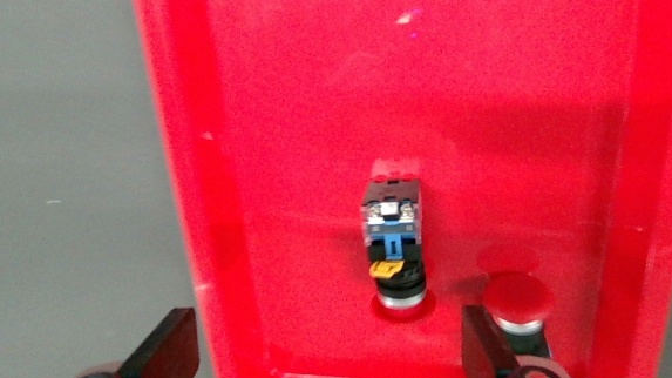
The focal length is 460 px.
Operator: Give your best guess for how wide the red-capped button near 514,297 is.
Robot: ~0.038 meters
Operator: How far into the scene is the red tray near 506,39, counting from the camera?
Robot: ~0.230 meters
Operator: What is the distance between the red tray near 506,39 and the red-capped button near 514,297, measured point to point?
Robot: ~0.142 meters
